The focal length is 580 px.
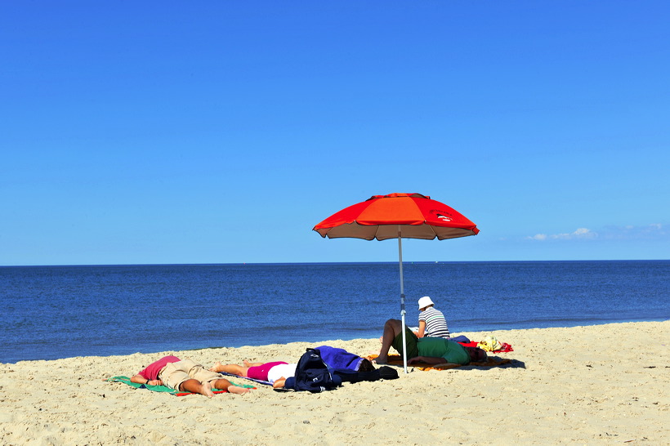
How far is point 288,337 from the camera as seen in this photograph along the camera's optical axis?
17875mm

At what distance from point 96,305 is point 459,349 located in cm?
3182

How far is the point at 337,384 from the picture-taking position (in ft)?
23.7

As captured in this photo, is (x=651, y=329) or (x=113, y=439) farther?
(x=651, y=329)

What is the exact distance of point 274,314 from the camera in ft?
90.9

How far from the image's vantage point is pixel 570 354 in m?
10.4

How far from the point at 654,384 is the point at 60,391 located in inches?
301

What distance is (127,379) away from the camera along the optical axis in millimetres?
7867

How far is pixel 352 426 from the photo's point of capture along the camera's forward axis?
5.46m

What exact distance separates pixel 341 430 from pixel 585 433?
2230mm

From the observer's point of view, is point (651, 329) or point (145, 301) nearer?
point (651, 329)

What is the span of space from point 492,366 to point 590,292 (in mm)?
37207

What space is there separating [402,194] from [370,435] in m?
3.63

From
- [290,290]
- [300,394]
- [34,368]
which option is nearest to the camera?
[300,394]

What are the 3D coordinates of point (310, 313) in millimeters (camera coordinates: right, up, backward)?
(-1165, -4365, -27875)

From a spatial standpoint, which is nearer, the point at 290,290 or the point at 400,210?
the point at 400,210

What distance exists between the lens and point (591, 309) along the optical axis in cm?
2777

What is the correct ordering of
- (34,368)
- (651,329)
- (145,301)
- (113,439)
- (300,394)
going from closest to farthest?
(113,439) → (300,394) → (34,368) → (651,329) → (145,301)

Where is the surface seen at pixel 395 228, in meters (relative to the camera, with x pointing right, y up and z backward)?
(0.97, -0.08, -9.17)

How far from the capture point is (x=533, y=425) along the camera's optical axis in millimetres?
5555

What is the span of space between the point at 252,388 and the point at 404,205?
305cm

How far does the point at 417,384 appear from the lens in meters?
7.35

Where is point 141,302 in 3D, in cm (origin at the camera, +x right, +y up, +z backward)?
(-1260, -519, -3759)
